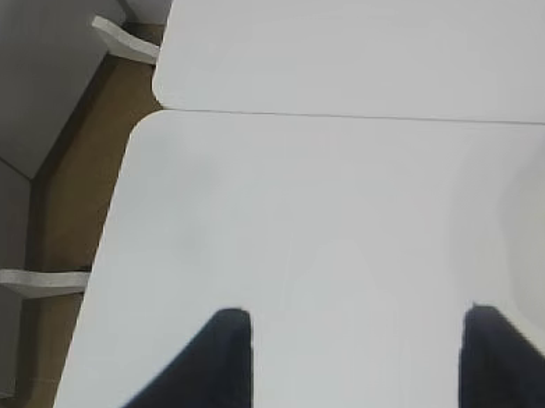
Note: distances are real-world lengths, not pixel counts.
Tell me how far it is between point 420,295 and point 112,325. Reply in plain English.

About 228 mm apart.

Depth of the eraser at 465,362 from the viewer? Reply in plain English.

This image doesn't seem to have an eraser in it.

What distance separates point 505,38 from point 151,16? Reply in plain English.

Roughly 1154 mm.

